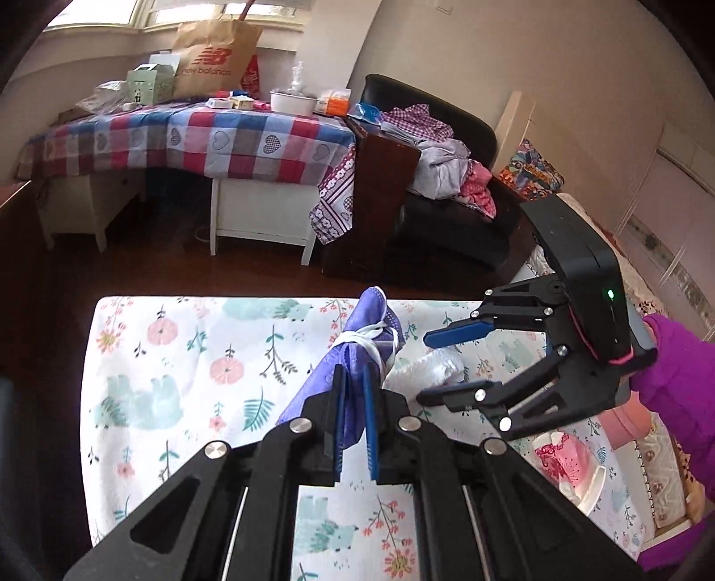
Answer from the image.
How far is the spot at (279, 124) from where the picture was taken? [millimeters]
around 617 millimeters
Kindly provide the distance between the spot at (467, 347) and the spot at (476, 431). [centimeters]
around 9.2 centimeters
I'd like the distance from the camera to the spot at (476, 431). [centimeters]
around 19.2 centimeters
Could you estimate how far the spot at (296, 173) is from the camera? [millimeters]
around 745 millimeters
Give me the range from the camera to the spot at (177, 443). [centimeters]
around 12.1 centimeters
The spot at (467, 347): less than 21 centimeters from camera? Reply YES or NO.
NO
